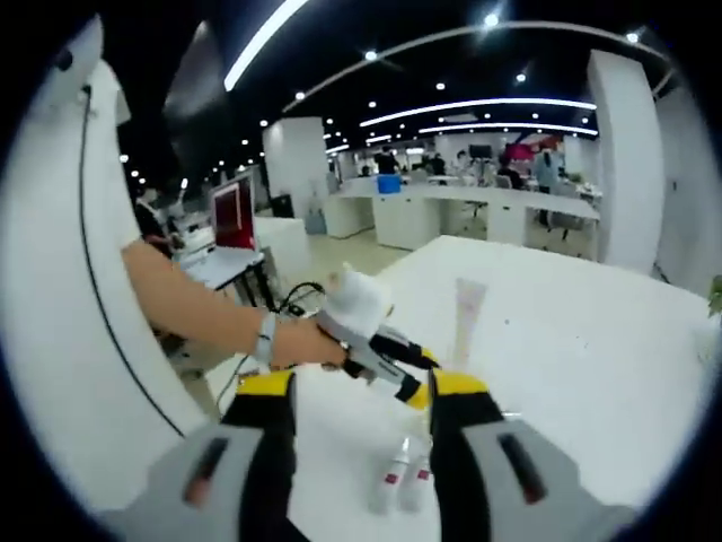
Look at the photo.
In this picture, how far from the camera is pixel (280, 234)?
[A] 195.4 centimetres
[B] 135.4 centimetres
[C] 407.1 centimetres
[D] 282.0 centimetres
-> A
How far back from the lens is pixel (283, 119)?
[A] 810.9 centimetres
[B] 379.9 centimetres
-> B
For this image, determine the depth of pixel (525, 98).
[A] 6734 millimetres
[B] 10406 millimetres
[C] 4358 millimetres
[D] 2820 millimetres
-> D
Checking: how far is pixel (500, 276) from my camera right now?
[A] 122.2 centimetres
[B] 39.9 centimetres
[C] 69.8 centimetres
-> C
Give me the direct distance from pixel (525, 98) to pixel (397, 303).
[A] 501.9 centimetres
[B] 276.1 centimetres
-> A
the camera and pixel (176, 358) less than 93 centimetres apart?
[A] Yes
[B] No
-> B
